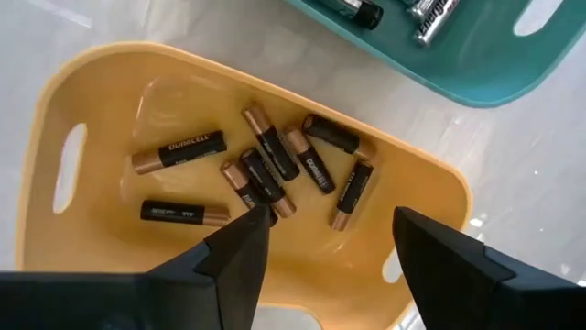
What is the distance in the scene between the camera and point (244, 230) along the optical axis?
0.271 feet

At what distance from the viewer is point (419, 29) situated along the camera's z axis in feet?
0.44

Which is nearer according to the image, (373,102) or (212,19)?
(212,19)

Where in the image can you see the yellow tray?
[102, 102]

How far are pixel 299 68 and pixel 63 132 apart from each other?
0.324ft

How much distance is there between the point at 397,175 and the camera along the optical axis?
0.536ft

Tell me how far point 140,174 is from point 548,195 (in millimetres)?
281

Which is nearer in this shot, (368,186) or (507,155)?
(368,186)

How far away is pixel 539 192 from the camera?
0.22 meters

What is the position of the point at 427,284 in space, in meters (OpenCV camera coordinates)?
(0.035, 0.031, 0.078)

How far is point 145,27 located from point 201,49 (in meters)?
0.02

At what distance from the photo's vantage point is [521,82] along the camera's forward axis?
103 millimetres

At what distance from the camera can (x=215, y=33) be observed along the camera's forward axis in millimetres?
130

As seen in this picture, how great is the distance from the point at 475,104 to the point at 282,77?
3.28 inches

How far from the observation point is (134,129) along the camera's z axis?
13.9cm

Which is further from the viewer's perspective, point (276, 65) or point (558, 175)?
point (558, 175)

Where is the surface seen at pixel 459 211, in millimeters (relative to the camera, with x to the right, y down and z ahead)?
(68, 18, 122)

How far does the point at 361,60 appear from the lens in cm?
14.9
